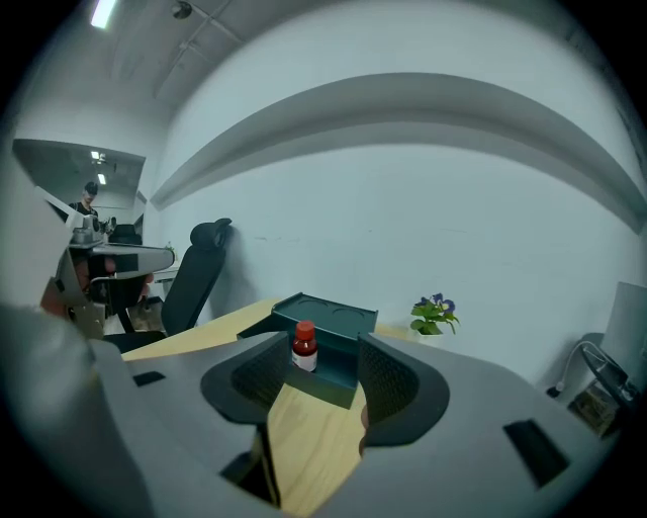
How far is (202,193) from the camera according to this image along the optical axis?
2.891ft

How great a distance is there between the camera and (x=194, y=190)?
94.6 centimetres

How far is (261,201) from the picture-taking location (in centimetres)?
64.4

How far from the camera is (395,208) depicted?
431mm

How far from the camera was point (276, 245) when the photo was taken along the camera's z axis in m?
0.618

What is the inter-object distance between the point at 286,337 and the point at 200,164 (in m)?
1.289

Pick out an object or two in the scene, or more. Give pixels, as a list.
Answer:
- red cap (305,330)

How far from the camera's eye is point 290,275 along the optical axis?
0.598 metres

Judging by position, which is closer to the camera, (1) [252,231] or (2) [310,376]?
(2) [310,376]

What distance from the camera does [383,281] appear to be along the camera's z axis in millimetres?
458

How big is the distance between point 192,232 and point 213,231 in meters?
0.320

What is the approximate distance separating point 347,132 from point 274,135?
36.7 centimetres

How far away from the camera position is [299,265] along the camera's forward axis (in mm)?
578

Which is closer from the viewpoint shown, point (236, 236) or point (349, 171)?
point (349, 171)

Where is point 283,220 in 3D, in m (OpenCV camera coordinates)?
(-0.158, -0.151, 0.598)

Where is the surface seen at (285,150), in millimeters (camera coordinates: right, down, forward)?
(-162, -470, 581)

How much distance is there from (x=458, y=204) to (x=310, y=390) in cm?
58.7

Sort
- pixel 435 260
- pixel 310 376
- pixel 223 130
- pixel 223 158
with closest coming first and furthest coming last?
1. pixel 310 376
2. pixel 435 260
3. pixel 223 130
4. pixel 223 158
